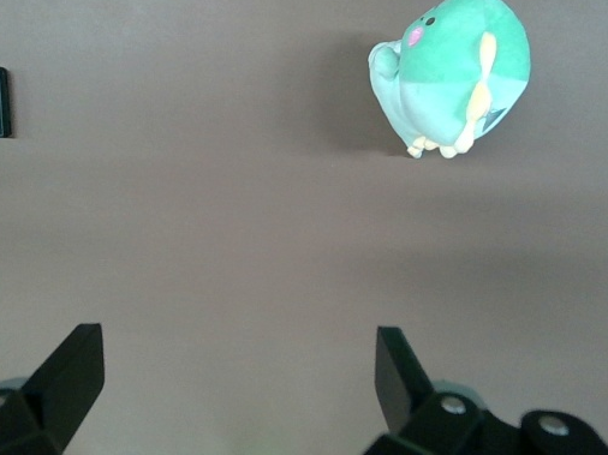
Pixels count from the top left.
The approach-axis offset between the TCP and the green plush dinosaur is 211 mm.
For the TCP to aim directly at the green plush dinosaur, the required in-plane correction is 147 mm right and 104 mm up.
